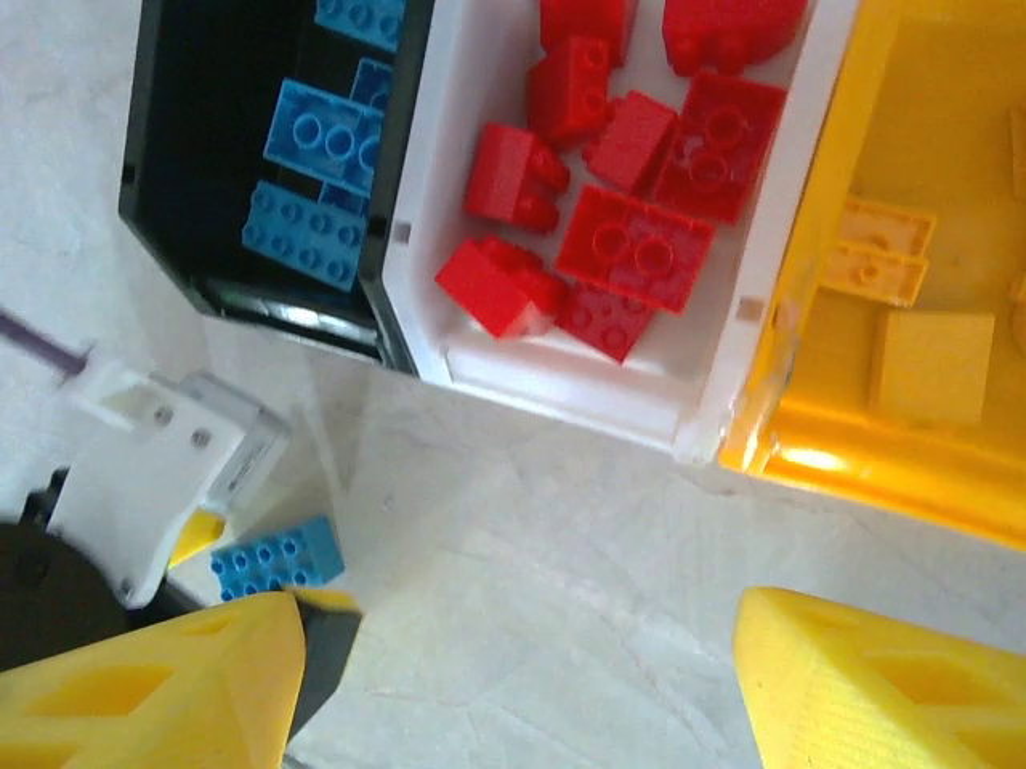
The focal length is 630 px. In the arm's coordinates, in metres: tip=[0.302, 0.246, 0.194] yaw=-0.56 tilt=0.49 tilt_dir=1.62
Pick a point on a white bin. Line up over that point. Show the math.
White bin: pixel (545, 385)
Where the gripper would land: (638, 442)
Offset right in the picture ≈ -0.031 m
Offset up in the picture ≈ 0.027 m
Picture right, in the arm's axes = (cos(yaw), sin(yaw)) = (cos(-0.56), sin(-0.56)) = (0.847, -0.531)
Picture up, in the arm's axes = (-sin(yaw), cos(yaw)) = (0.531, 0.847)
Move = offset right * picture right + offset up * picture up = -0.031 * (0.847, -0.531) + 0.027 * (0.531, 0.847) = (-0.012, 0.039) m
Goal = tip + move = (0.302, 0.246) + (-0.012, 0.039) = (0.290, 0.285) m
Distance to move = sqrt((-0.012)^2 + 0.039^2) = 0.041 m
Lined up before moving (within 0.02 m)? 0.041 >= 0.02, so no
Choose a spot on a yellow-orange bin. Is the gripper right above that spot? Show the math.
Yellow-orange bin: pixel (946, 112)
Where the gripper would land: (638, 442)
Offset right in the picture ≈ 0.107 m
Offset up in the picture ≈ 0.120 m
Picture right, in the arm's axes = (cos(yaw), sin(yaw)) = (cos(-0.56), sin(-0.56)) = (0.847, -0.531)
Picture up, in the arm's axes = (-sin(yaw), cos(yaw)) = (0.531, 0.847)
Move = offset right * picture right + offset up * picture up = 0.107 * (0.847, -0.531) + 0.120 * (0.531, 0.847) = (0.154, 0.045) m
Goal = tip + move = (0.302, 0.246) + (0.154, 0.045) = (0.456, 0.291) m
Distance to move = sqrt(0.154^2 + 0.045^2) = 0.160 m
Lined up (within 0.02 m)? 0.160 >= 0.02, so no
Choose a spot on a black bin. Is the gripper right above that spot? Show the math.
Black bin: pixel (209, 96)
Where the gripper would land: (638, 442)
Offset right in the picture ≈ -0.170 m
Offset up in the picture ≈ 0.147 m
Picture right, in the arm's axes = (cos(yaw), sin(yaw)) = (cos(-0.56), sin(-0.56)) = (0.847, -0.531)
Picture up, in the arm's axes = (-sin(yaw), cos(yaw)) = (0.531, 0.847)
Move = offset right * picture right + offset up * picture up = -0.170 * (0.847, -0.531) + 0.147 * (0.531, 0.847) = (-0.066, 0.215) m
Goal = tip + move = (0.302, 0.246) + (-0.066, 0.215) = (0.236, 0.461) m
Distance to move = sqrt((-0.066)^2 + 0.215^2) = 0.225 m
Lined up (within 0.02 m)? 0.225 >= 0.02, so no
